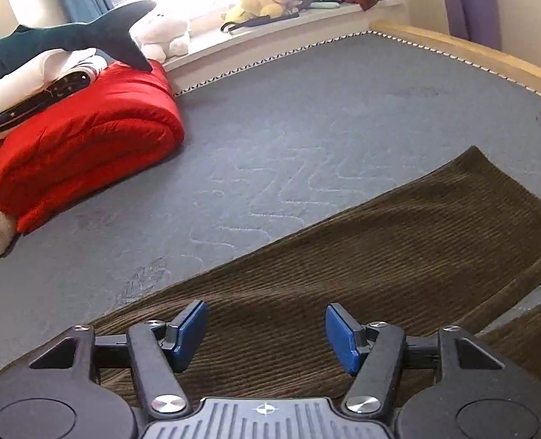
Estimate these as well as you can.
The distance between the camera and the spot at 52,19 comes out to 46.3 inches.
As far as I can tell, the spot at 329,280 is 14.8 inches from the camera.
From where the picture was taken, the spot at 475,67 is about 28.7 inches away.
